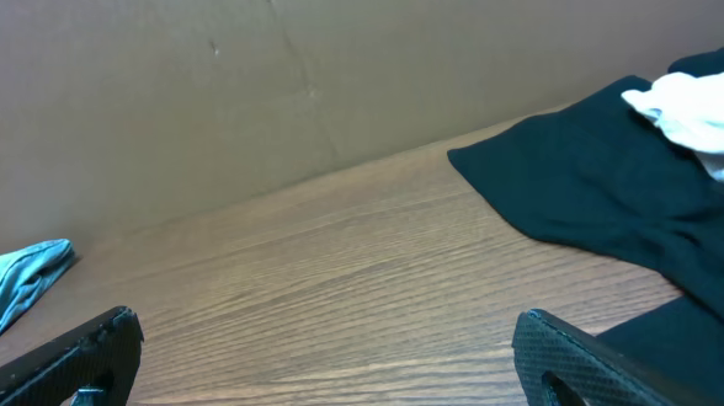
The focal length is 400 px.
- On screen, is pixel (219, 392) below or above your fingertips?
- Below.
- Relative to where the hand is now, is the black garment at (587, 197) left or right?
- Right.
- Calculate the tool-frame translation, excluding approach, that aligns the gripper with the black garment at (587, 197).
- Right by 0.241 meters / down by 0.094 meters.
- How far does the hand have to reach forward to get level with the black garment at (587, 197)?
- About 0.260 meters.
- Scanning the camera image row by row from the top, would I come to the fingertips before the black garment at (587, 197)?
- No.
